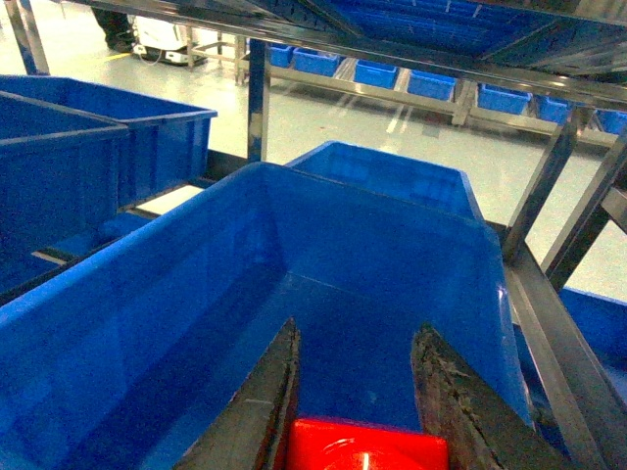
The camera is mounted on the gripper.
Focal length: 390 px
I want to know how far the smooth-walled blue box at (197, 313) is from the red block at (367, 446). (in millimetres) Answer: Best guess: 443 mm.
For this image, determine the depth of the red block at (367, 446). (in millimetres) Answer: 68 mm.
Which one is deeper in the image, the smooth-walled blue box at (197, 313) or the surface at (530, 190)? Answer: The more distant is the surface at (530, 190).
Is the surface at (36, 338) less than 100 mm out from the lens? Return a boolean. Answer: false
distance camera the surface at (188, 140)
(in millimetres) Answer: Roughly 947 mm.
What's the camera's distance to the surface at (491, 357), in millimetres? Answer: I'd estimate 319 mm.
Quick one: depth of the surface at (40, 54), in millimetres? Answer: Close to 1060 mm.
